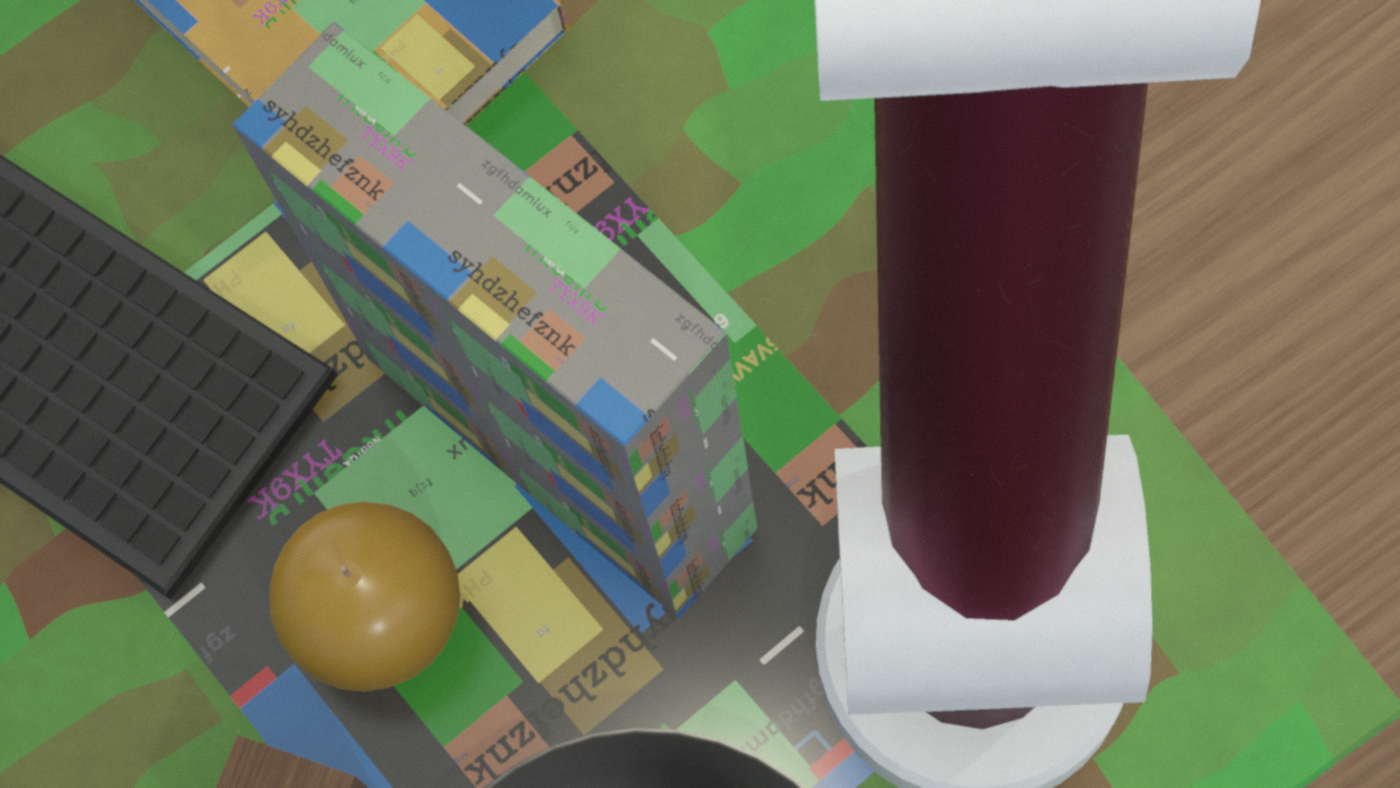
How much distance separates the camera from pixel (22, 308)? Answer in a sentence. It's roughly 1.17 meters from the lens.
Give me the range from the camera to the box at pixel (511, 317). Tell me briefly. Maybe 0.88 meters.
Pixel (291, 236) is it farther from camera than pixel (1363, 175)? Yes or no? No.
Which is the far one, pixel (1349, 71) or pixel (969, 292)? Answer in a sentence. That's pixel (1349, 71).
